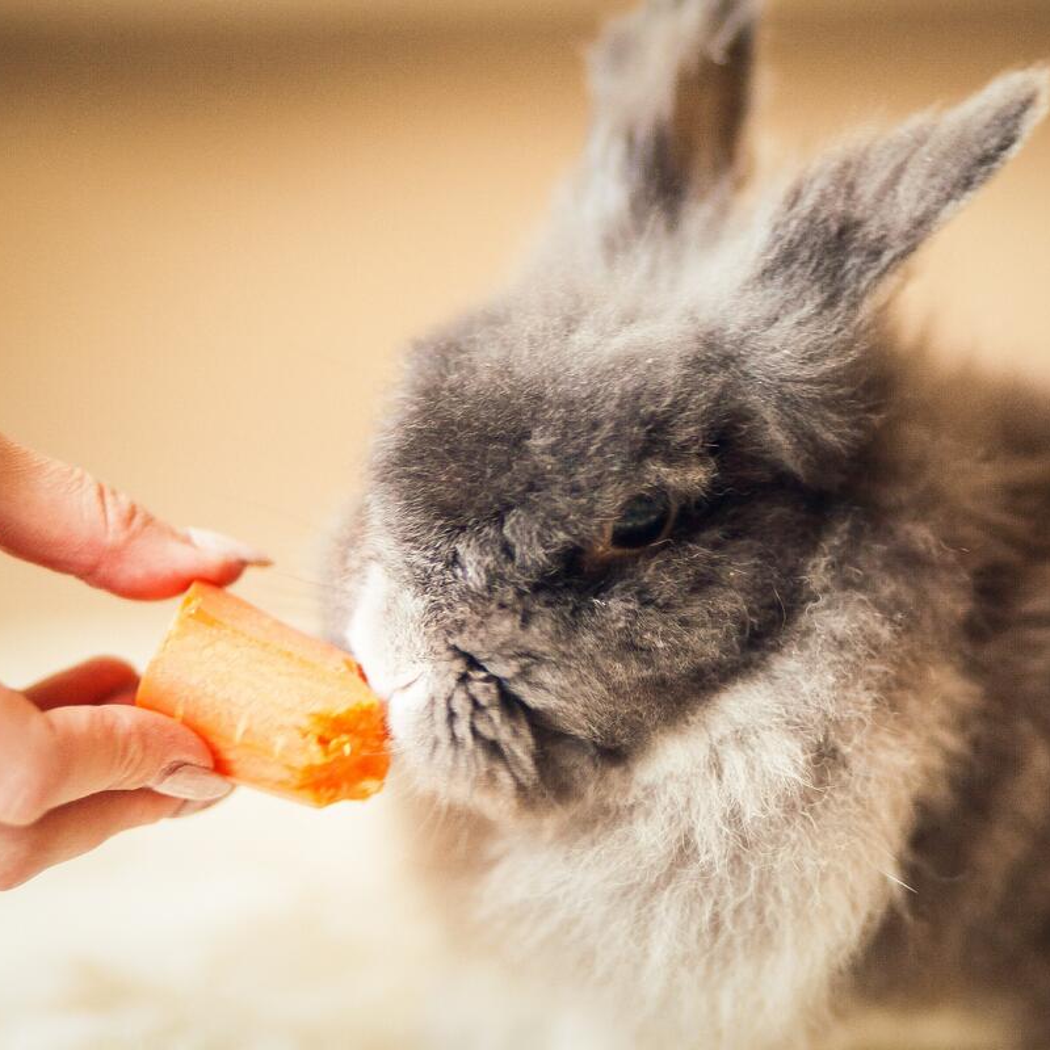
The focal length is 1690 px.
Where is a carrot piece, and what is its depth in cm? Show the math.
Pixel: (269, 702)
Opposite edges: (168, 633), (382, 781)
Span in pixels = √((382 - 168)² + (781 - 633)²) = 260 px
Real span ≈ 4.6 cm
Distance = focal length · real span / span in pixels = 1690 · 4.6 / 260 = 29.9 cm
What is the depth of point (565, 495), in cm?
29.0
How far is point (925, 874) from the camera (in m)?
0.328
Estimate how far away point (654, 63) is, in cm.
35.9
